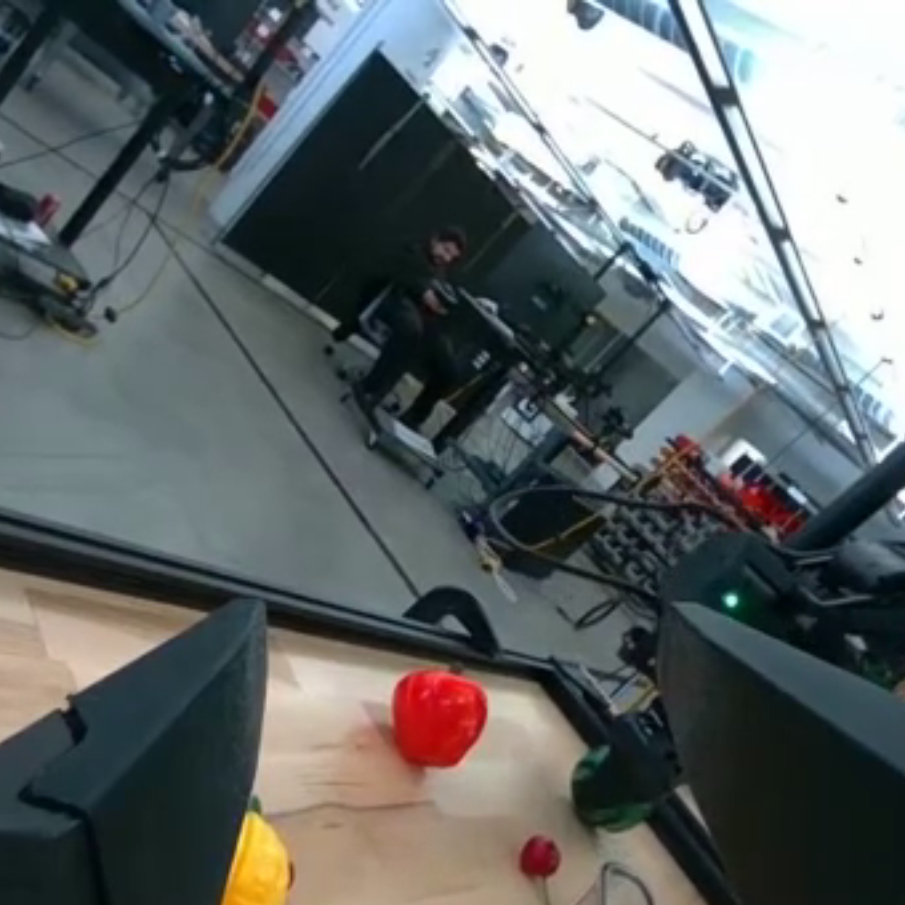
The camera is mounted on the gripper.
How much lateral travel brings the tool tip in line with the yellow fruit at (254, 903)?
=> 5.4 centimeters left or so.
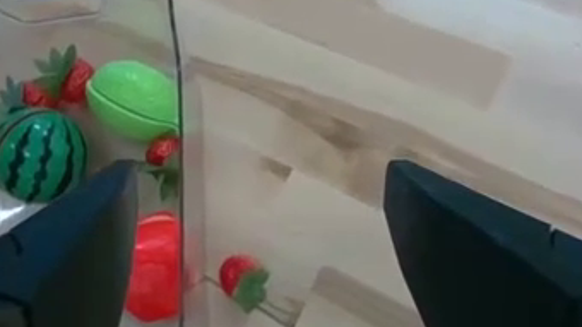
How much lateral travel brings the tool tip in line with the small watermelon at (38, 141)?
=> 12.7 centimeters left or so.
